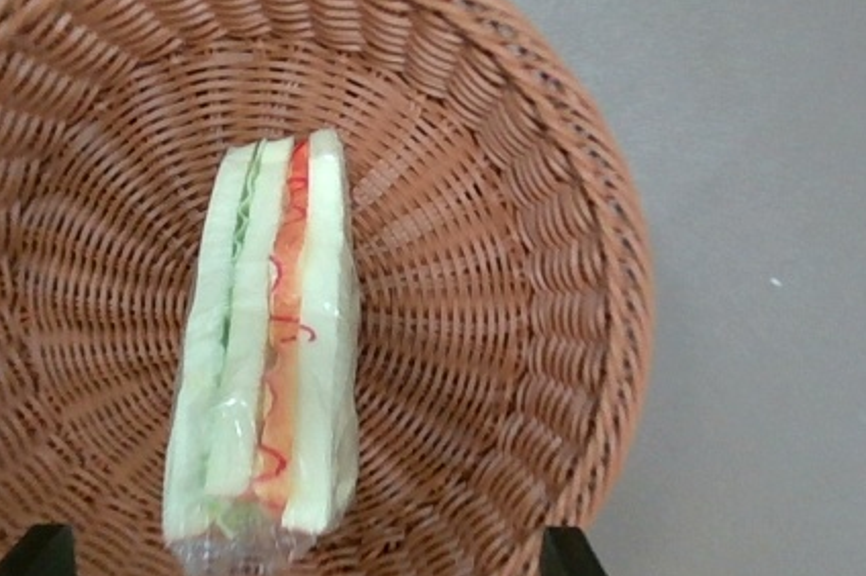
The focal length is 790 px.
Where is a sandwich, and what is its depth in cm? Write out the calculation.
Location: (266, 358)
Opposite edges: (182, 355), (356, 355)
Size in pixels = 356 - 182 = 174 px
Physical size ≈ 5.5 cm
Distance from the camera = focal length · physical size / size in pixels = 790 · 5.5 / 174 = 25.0 cm
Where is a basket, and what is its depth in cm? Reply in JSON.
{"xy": [1, 174], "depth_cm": 31.4}
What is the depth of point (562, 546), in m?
0.133
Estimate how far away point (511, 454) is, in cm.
32.4
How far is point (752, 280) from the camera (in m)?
0.331
